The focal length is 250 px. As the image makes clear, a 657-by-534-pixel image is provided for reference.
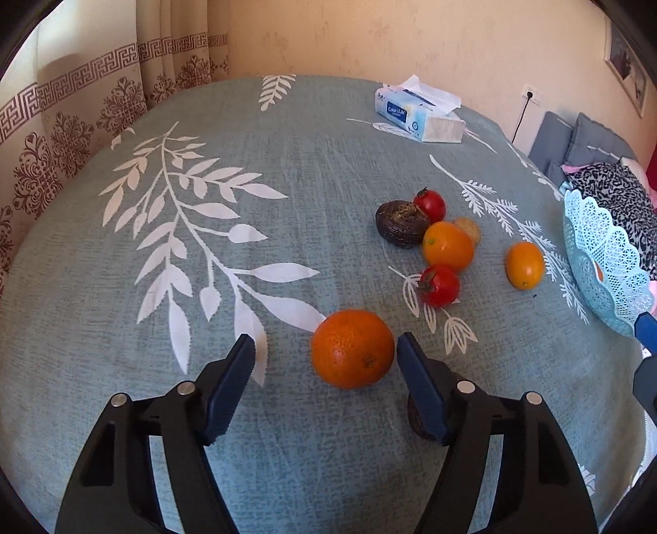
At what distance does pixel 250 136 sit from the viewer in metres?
0.27

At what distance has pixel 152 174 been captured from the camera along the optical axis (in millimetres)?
209

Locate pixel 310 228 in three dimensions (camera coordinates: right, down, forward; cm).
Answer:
(-1.2, -3.2, 18.4)

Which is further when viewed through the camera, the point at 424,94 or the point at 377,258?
the point at 424,94

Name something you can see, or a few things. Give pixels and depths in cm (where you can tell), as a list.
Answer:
- oval orange-yellow fruit (524, 265): 15.3 cm
- large orange (352, 348): 10.1 cm
- smooth orange fruit (448, 245): 14.9 cm
- dark brown fruit (400, 223): 16.9 cm
- small tan fruit (469, 229)

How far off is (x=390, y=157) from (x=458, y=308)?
185 mm

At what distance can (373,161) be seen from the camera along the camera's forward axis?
0.820 ft

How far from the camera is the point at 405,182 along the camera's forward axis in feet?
0.77

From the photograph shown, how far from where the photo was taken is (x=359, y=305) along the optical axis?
0.15 metres

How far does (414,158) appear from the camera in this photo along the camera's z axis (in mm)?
265

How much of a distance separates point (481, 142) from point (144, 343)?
53.1 centimetres

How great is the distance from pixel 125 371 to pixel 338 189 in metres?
0.21

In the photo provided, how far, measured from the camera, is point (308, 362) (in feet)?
0.41

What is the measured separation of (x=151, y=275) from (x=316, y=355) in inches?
4.99

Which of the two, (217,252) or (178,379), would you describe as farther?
(217,252)

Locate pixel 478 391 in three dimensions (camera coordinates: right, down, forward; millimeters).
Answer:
(52, 41, 68)

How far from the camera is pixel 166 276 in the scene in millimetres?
147

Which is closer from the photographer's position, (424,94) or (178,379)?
(178,379)
